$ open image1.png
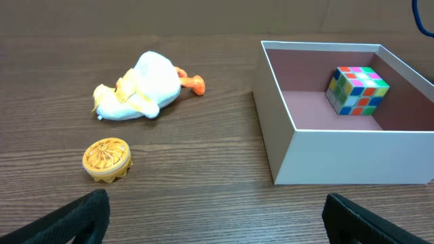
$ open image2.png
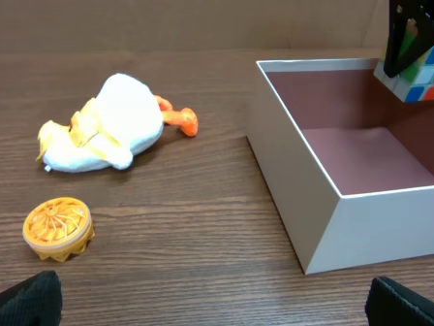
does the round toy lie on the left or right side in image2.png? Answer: left
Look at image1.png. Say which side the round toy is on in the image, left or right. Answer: left
